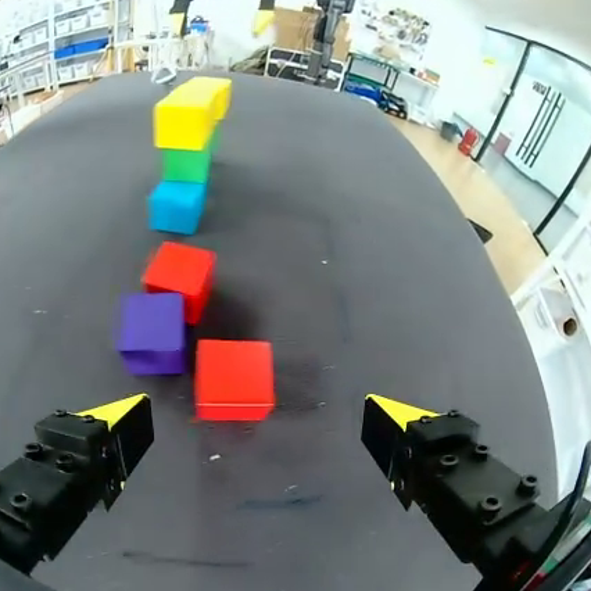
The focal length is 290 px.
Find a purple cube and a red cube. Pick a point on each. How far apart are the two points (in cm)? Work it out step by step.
Purple cube: pixel (153, 317), depth ≈ 12.6 cm
Red cube: pixel (233, 369), depth ≈ 11.9 cm
Gap in the image plane ≈ 4.3 cm
Depth gap = 12.6 − 11.9 = 0.7 cm
Straight-line distance = √(gap in the image plane² + depth gap²) = √(4.3² + 0.7²) = 4.4 cm
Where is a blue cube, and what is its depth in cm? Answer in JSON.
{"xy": [178, 201], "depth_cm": 17.9}
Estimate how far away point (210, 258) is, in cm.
15.2
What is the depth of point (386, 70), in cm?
305.0
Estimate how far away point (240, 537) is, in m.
0.10
